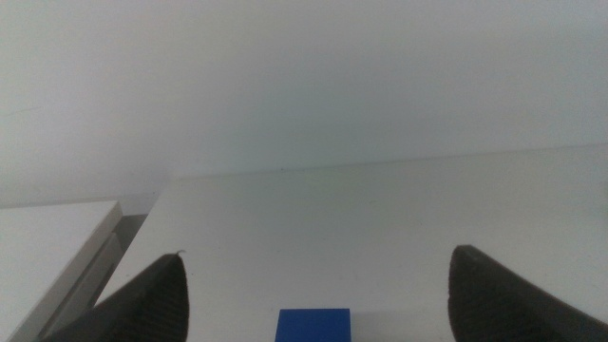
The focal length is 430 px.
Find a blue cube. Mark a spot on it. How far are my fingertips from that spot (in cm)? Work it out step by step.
Where the fingertips would meet: at (317, 283), depth ~ 11.9 cm
Blue cube: at (315, 326), depth ~ 29.2 cm
Ahead = object depth - fingertip depth = 29.2 - 11.9 = 17.3 cm
Right of the fingertips ~ 0.4 cm
Down from the fingertips ~ 7.4 cm
Distance = sqrt(ahead**2 + right**2 + down**2) = sqrt(17.3**2 + 0.4**2 + 7.4**2) = 18.8 cm
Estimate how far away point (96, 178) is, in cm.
65.2
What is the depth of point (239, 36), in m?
0.56
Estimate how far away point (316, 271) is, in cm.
43.2
